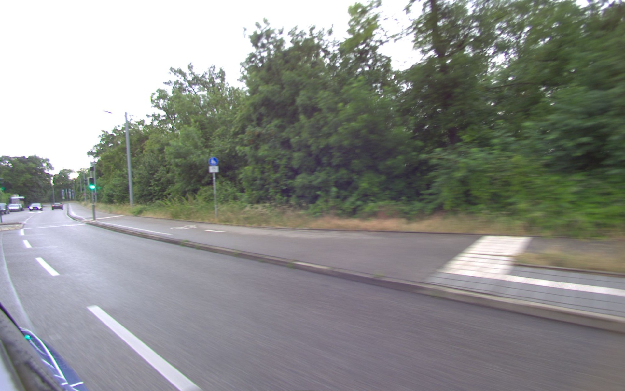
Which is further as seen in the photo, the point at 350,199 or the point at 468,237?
the point at 350,199

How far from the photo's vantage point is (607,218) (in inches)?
283

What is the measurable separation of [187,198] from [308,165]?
11.0 m

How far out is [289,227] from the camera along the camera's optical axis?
38.2 feet

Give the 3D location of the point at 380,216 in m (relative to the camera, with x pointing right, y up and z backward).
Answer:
(2.57, -0.76, -11.48)

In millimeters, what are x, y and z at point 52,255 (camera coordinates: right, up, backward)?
(-7168, -1661, -9140)

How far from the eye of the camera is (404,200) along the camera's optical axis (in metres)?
14.1

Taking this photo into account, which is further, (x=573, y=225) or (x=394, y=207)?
(x=394, y=207)

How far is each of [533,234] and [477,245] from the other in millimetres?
1792

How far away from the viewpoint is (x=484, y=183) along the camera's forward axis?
950cm

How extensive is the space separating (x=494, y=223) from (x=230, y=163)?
1722 centimetres

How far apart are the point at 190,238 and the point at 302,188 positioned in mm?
4754

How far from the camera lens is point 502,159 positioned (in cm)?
955

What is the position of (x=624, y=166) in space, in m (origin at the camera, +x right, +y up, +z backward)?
(7.24, 0.62, -7.42)

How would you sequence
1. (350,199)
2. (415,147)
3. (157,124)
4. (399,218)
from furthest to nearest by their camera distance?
(157,124), (415,147), (350,199), (399,218)

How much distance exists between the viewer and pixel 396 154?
1302cm

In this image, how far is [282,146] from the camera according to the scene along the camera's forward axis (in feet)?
52.4

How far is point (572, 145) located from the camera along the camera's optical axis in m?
8.49

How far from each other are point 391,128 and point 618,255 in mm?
9975

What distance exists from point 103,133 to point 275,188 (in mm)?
71973

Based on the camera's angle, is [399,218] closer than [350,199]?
Yes

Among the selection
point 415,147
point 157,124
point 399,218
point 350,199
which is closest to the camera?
point 399,218

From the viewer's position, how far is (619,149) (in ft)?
25.4
